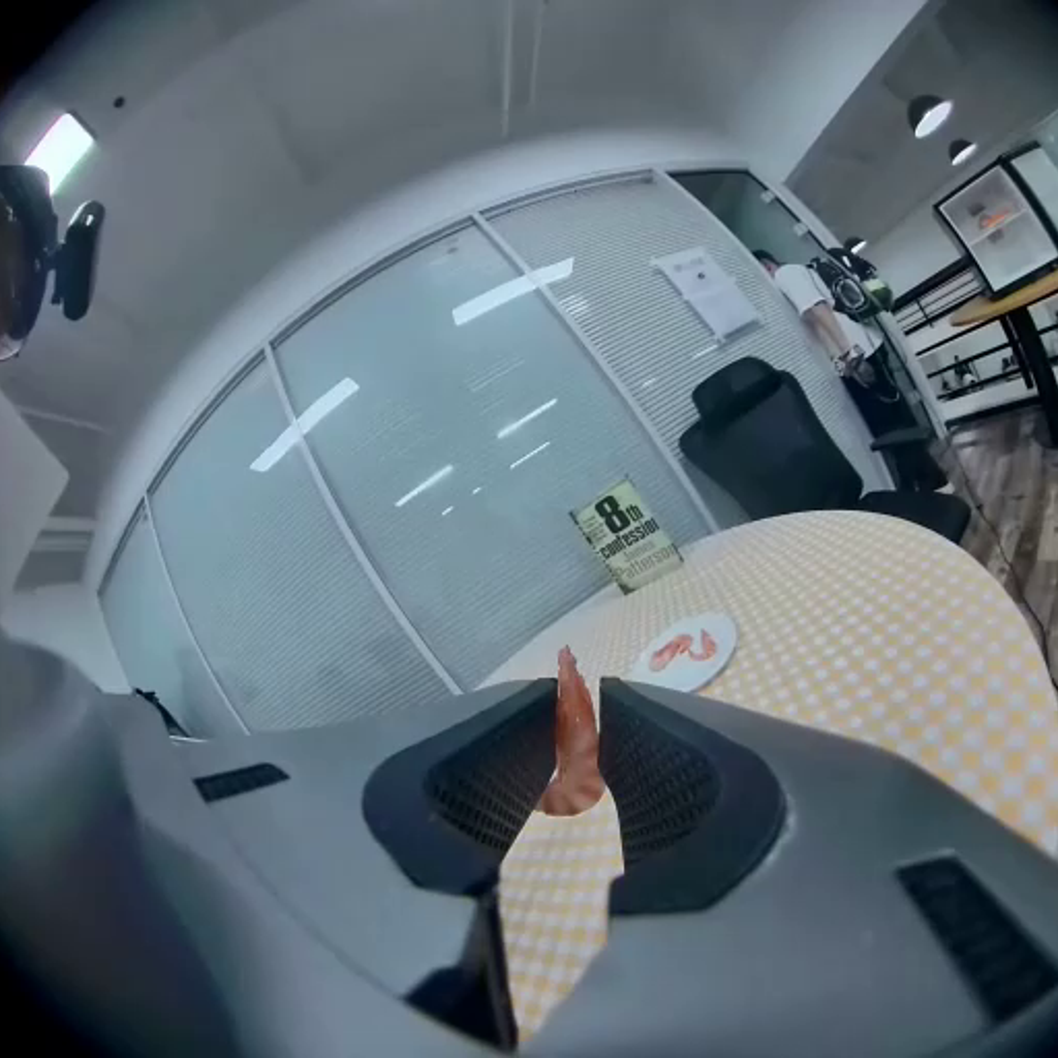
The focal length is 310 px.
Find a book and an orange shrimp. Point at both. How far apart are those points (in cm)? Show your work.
Book: pixel (620, 536), depth ≈ 73.2 cm
Orange shrimp: pixel (571, 740), depth ≈ 9.9 cm
Offset across the image ≈ 11.8 cm
Depth offset = 73.2 - 9.9 = 63.3 cm
Total distance = √(offset across the image² + depth offset²) = √(11.8² + 63.3²) = 64.4 cm
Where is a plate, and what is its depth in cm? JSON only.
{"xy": [682, 656], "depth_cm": 38.4}
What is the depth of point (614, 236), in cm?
111.1
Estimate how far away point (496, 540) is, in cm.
102.0
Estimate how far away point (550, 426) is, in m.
1.05
